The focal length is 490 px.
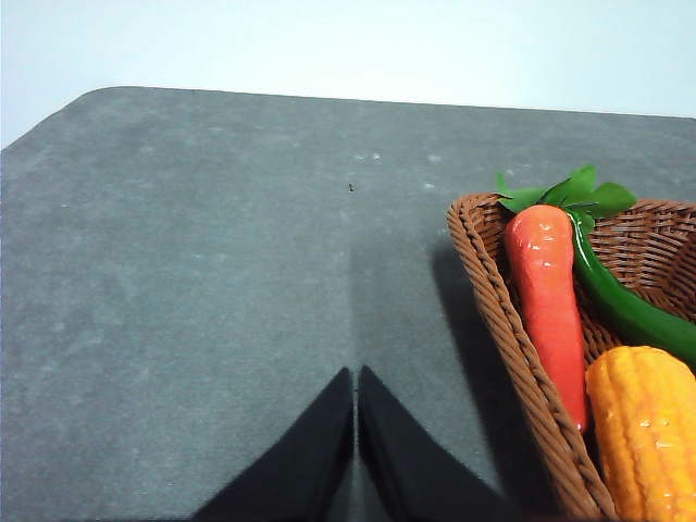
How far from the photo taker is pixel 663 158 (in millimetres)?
608

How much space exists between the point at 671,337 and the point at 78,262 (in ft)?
1.251

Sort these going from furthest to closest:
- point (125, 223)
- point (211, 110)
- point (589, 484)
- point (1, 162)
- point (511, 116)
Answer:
point (511, 116)
point (211, 110)
point (1, 162)
point (125, 223)
point (589, 484)

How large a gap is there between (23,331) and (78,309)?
31 millimetres

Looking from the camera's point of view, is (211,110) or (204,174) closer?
(204,174)

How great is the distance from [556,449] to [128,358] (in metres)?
0.226

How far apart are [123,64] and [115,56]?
14mm

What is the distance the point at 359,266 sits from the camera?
37.1 cm

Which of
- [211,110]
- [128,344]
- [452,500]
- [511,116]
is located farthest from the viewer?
[511,116]

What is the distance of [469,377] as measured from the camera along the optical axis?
0.937ft

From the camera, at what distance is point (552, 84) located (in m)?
0.724

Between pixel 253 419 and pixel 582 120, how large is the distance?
663 millimetres

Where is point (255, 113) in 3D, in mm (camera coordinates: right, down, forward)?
(-139, -191, 645)

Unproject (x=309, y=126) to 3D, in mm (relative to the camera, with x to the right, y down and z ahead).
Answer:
(-66, -167, 618)

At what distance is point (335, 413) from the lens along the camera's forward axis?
0.325 ft

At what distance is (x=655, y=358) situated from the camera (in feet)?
0.725

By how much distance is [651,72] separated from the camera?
720mm

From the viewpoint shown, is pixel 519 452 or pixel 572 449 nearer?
pixel 572 449

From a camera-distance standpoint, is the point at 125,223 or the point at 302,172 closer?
the point at 125,223

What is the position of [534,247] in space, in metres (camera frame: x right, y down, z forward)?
(0.102, -0.008, 0.292)

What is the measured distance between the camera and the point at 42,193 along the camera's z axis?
43.0cm

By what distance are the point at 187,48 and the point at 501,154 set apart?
44.3 centimetres

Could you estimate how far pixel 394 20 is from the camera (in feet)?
2.182
